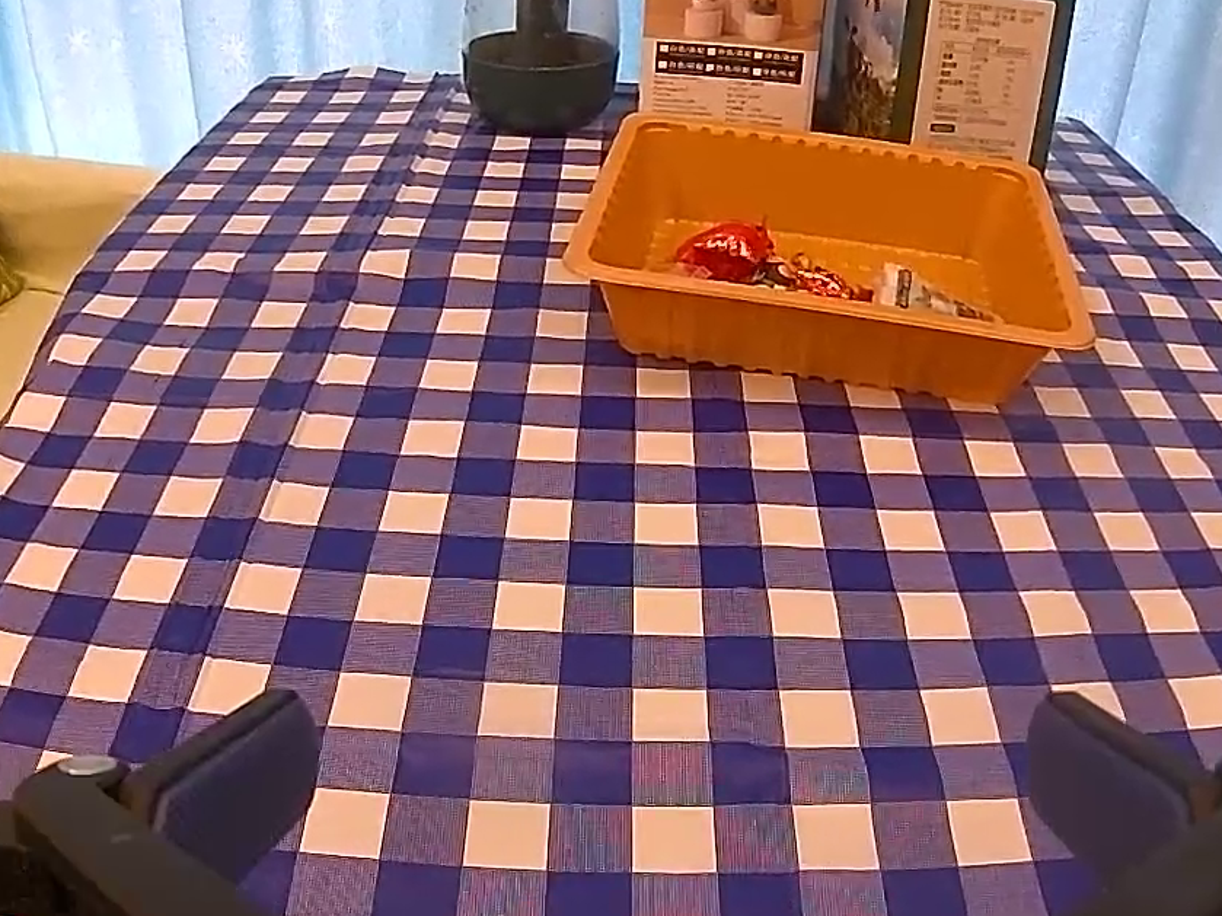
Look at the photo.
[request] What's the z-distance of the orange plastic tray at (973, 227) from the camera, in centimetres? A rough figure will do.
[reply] About 68 centimetres.
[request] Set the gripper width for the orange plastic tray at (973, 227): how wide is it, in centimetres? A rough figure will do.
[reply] About 27 centimetres.
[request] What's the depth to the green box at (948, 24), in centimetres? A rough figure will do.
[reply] About 68 centimetres.
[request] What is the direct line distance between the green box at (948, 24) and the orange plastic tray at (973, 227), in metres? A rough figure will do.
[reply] About 0.14 metres.
